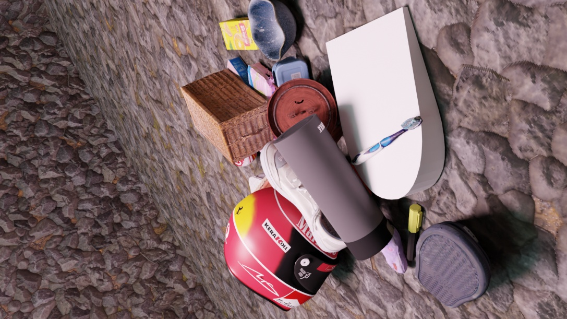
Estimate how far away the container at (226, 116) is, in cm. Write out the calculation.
Edges: (213, 73), (250, 155)
Actual size across the view ≈ 19.4 cm
Size in the image = √((250 − 213)² + (155 − 73)²) = 90 px
Focal length ≈ 480 px
Depth = focal length × actual size ÷ size in the image = 480 × 19.4 ÷ 90 = 103.5 cm
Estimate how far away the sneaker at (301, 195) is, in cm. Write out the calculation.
Edges: (261, 149), (334, 251)
Actual size across the view ≈ 23.0 cm
Size in the image = √((334 − 261)² + (251 − 149)²) = 125 px
Depth = focal length × actual size ÷ size in the image = 480 × 23.0 ÷ 125 = 88.3 cm
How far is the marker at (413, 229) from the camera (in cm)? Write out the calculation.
Edges: (415, 203), (410, 263)
Actual size across the view ≈ 10.2 cm
Size in the image = √((415 − 410)² + (263 − 203)²) = 60 px
Depth = focal length × actual size ÷ size in the image = 480 × 10.2 ÷ 60 = 81.6 cm
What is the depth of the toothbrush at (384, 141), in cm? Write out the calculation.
Edges: (352, 162), (421, 117)
Actual size across the view ≈ 12.0 cm
Size in the image = √((421 − 352)² + (162 − 117)²) = 82 px
Depth = focal length × actual size ÷ size in the image = 480 × 12.0 ÷ 82 = 70.2 cm
